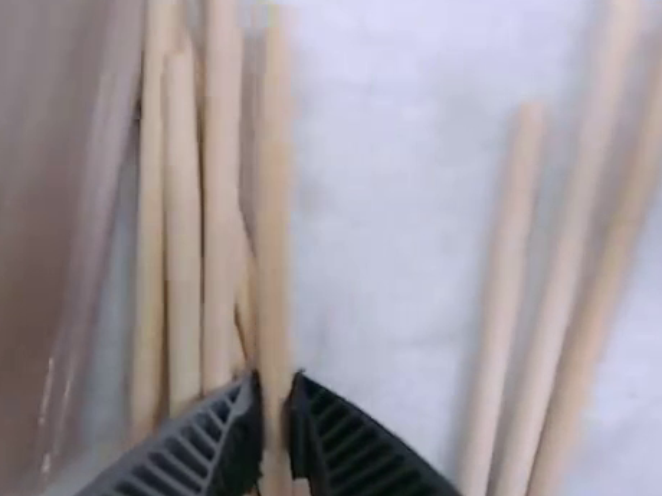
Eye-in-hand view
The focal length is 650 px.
What's the range from the camera to the point at (343, 240), in millimetres? 123 millimetres
Range to the point at (586, 109), in millimetres? 115 millimetres
Tell me the distance from the camera to the point at (651, 449). (Unit: millimetres) 126 millimetres
Please tell me the depth of the point at (527, 125) as seen from the camera. (Unit: millimetres) 116 millimetres
How far away does the point at (72, 322) sit from the point where this was shot, in millimetres? 128 millimetres
